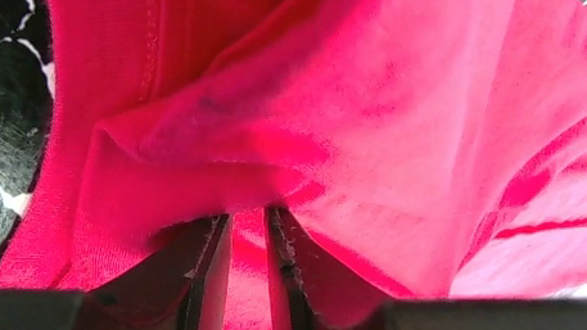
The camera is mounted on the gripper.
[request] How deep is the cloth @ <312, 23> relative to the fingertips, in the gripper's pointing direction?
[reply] 0.9 centimeters
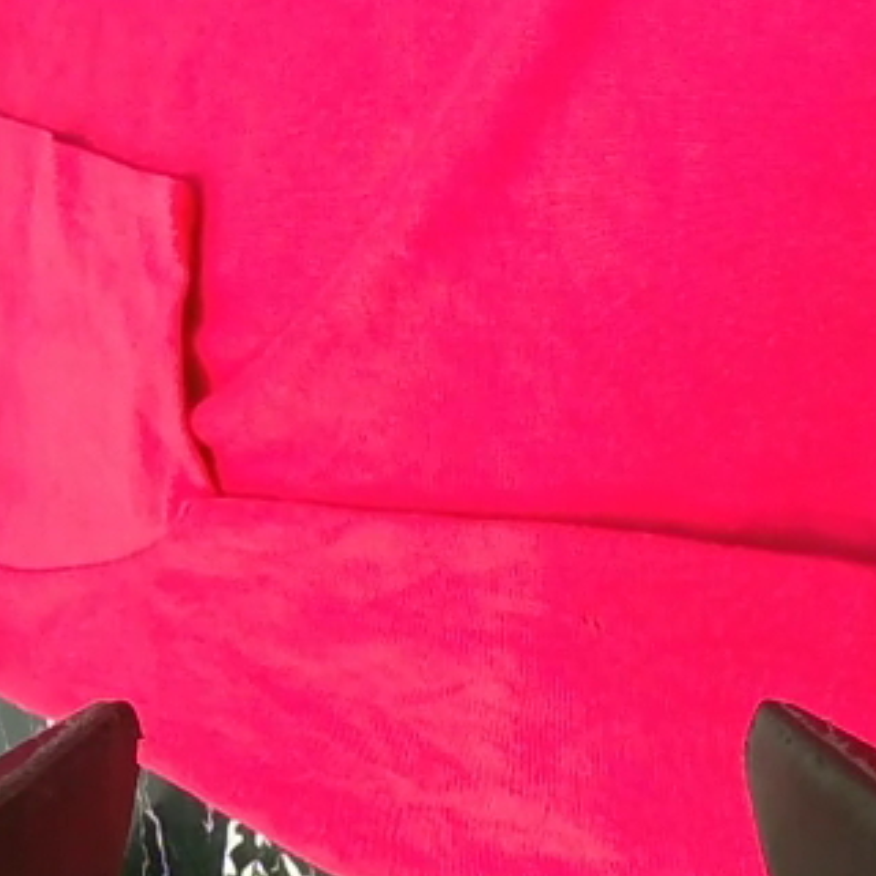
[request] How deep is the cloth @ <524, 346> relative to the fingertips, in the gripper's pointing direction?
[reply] 10.3 centimeters
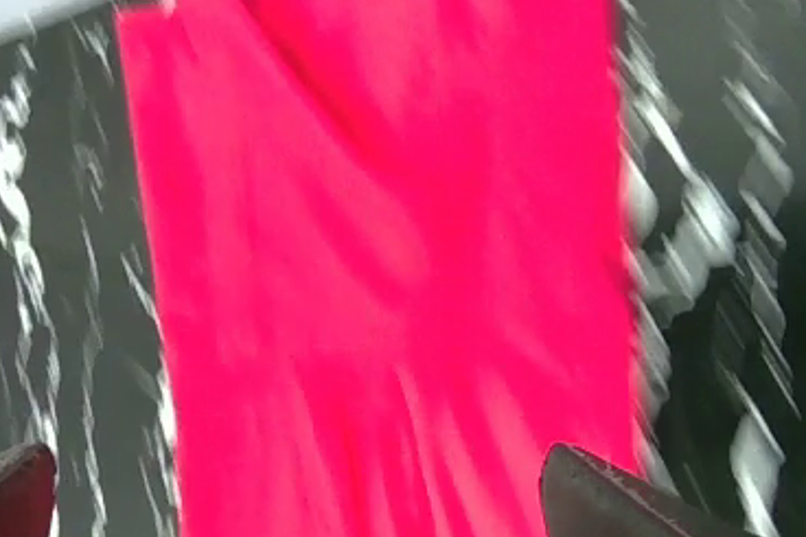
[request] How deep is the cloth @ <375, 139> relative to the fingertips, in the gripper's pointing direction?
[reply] 24.5 centimeters
